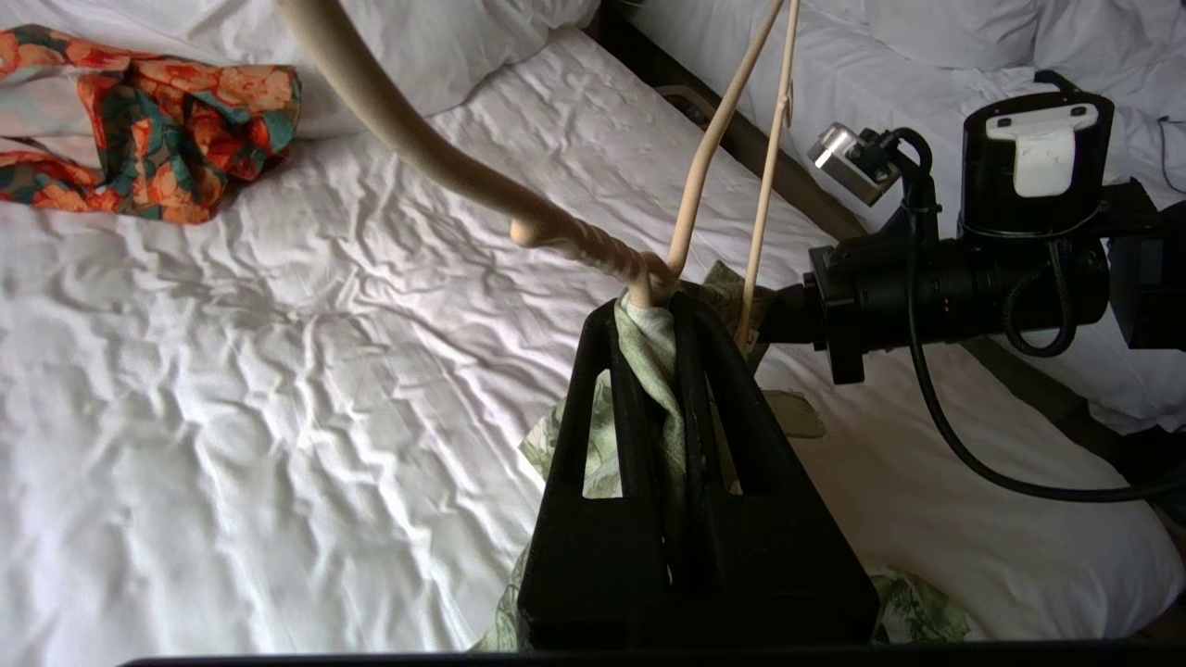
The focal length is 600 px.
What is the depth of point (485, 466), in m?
0.571
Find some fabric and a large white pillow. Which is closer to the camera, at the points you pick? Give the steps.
Fabric: at (174, 126), depth ≈ 71.7 cm
Large white pillow: at (949, 33), depth ≈ 120.9 cm
Depths: 71.7 < 120.9
Closer to the camera: fabric
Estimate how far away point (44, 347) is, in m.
0.599
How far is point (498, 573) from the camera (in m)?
0.508
